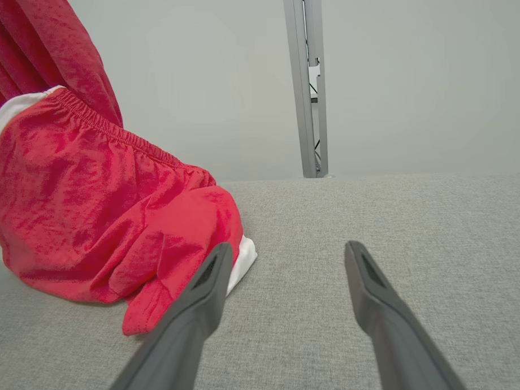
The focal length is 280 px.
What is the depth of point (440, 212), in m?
0.294
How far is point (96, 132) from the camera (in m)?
0.241
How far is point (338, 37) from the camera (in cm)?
55.2
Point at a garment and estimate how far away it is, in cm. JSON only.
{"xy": [112, 215], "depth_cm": 24.2}
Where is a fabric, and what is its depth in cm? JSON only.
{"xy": [509, 256], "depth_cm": 22.8}
